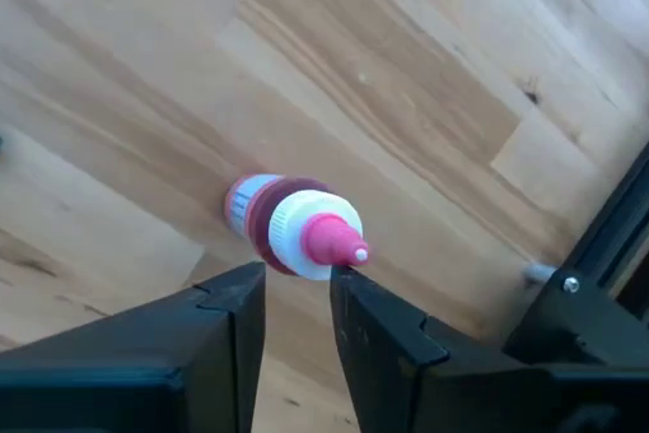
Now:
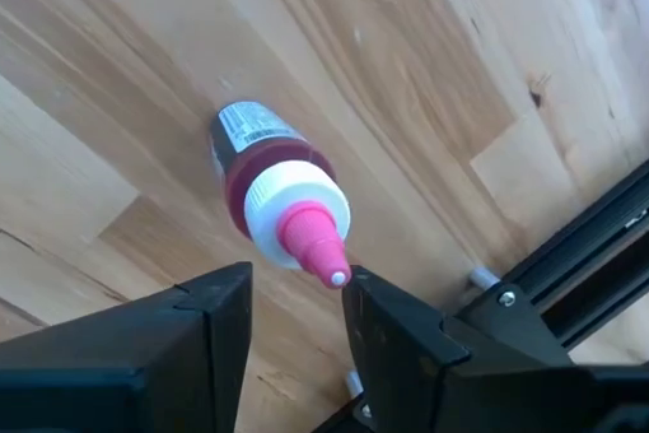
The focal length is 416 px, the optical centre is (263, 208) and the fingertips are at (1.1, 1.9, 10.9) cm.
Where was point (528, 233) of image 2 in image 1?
[570, 221]
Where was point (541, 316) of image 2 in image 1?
[616, 299]
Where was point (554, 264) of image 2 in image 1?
[605, 244]
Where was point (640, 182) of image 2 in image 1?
out of view
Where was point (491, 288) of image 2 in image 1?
[552, 277]
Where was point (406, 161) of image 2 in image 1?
[433, 175]
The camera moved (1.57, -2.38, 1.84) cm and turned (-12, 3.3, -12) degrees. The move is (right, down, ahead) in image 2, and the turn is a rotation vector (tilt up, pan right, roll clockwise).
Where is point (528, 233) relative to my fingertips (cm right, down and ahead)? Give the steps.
In image 1: (570, 221)
Lens distortion: small
Corrected for the turn = (570, 221) rotated by (12, -3.3, 12) degrees = (534, 194)
Shift in y = 194 - 233 = -39 px
Pixels from centre = 194 - 208 = -14 px
Depth = (focal length * move down - pixels from centre * move ahead) / shift = (416 * (-2.38) - (-14) * 1.84) / (-39) = (-990.08 - (-25.76)) / (-39) = -964.32 / (-39) = 24.7 cm
Right of the camera ≈ 15.9 cm
Down from the camera ≈ 1.5 cm
From the fingertips = (right, down, depth) - fingertips = (15.9, 1.5, 24.7) - (1.1, 1.9, 10.9) = (14.8, -0.4, 13.8) cm
Between the fingers? no
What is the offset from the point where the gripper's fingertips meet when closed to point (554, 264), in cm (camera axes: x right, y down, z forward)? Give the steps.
In image 1: (605, 244)
Lens distortion: small
Corrected for the turn = (605, 244) rotated by (12, -3.3, 12) degrees = (558, 222)
Shift in y = 222 - 264 = -42 px
Pixels from centre = 222 - 208 = 14 px
Depth = (focal length * move down - pixels from centre * move ahead) / shift = (416 * (-2.38) - 14 * 1.84) / (-42) = (-990.08 - 25.76) / (-42) = -1015.84 / (-42) = 24.2 cm
Right of the camera ≈ 17.1 cm
Down from the camera ≈ 3.3 cm
From the fingertips = (right, down, depth) - fingertips = (17.1, 3.3, 24.2) - (1.1, 1.9, 10.9) = (16.0, 1.4, 13.3) cm
Between the fingers? no
